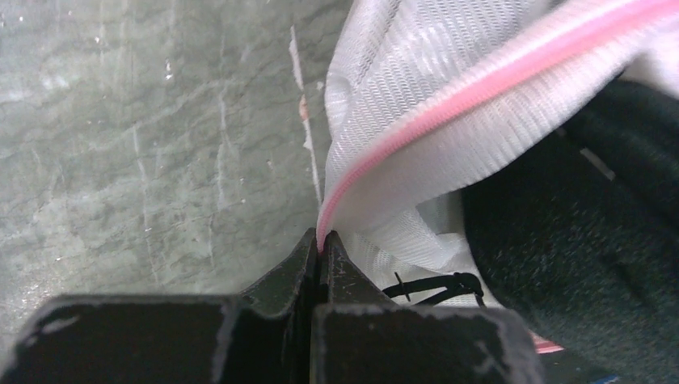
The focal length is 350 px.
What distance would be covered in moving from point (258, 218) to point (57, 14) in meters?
0.10

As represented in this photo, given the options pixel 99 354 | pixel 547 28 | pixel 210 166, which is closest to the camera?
pixel 99 354

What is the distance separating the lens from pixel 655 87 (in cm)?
9.9

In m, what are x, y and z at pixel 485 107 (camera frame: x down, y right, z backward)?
(-0.023, 0.040, -0.096)

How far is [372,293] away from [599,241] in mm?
78

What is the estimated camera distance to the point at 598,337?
0.359ft

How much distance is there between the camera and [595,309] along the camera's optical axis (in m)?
0.11

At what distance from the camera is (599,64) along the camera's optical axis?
8.8 cm

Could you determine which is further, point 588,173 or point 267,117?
point 267,117

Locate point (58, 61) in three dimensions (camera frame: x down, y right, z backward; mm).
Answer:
(-44, -95, -117)

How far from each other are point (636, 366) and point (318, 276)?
0.345 ft

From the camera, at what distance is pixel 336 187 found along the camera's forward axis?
0.398 feet

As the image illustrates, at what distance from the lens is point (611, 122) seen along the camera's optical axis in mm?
107

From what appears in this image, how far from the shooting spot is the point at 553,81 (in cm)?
9.0

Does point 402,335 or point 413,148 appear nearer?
point 402,335

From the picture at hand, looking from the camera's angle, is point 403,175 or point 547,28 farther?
point 403,175

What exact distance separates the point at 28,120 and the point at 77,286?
0.208ft

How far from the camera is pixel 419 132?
10.3 centimetres

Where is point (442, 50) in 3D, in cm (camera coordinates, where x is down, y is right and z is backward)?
(-4.3, 3.1, -10.6)

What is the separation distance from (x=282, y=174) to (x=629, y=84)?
0.407 feet

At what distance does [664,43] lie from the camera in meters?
0.09

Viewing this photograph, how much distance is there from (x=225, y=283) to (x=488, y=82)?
0.428 feet

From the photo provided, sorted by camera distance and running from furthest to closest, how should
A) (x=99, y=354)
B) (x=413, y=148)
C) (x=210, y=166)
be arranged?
(x=210, y=166) > (x=413, y=148) > (x=99, y=354)
